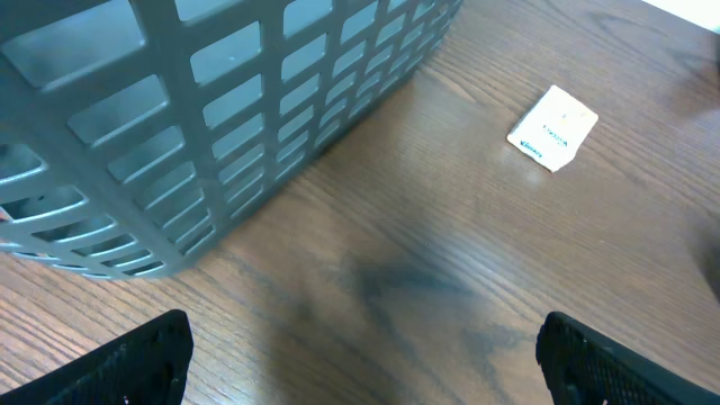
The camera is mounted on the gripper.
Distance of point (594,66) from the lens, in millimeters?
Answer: The camera is 411 millimeters from point (594,66).
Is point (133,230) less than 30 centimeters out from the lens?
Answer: yes
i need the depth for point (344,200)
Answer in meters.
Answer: Estimated at 0.280 meters.
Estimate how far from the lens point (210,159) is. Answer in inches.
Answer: Close to 5.9 inches.
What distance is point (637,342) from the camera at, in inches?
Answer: I'd estimate 10.6 inches.
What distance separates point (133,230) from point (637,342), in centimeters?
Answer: About 33.6 centimeters apart.
